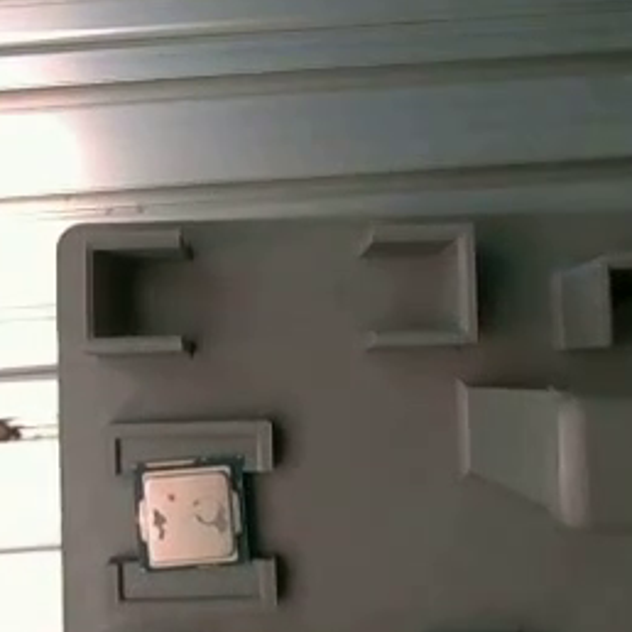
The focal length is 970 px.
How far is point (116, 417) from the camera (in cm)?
34.3
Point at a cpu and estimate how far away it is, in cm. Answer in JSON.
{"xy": [192, 518], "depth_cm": 32.9}
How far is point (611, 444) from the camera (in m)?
0.205
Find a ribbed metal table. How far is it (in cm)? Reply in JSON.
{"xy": [469, 18], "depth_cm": 35.7}
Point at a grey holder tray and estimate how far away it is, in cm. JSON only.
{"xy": [373, 456], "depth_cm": 34.3}
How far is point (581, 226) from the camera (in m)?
0.349
